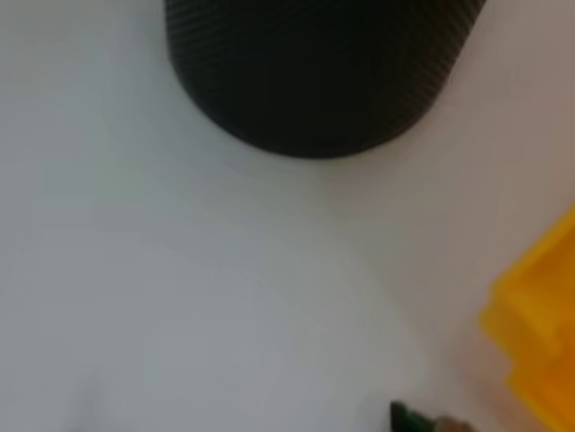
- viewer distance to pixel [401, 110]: 24.1 cm.
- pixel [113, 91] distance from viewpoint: 25.5 cm.
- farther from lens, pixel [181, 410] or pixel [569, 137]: Pixel [569, 137].
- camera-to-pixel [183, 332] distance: 23.3 cm.
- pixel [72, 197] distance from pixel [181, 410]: 6.1 cm.
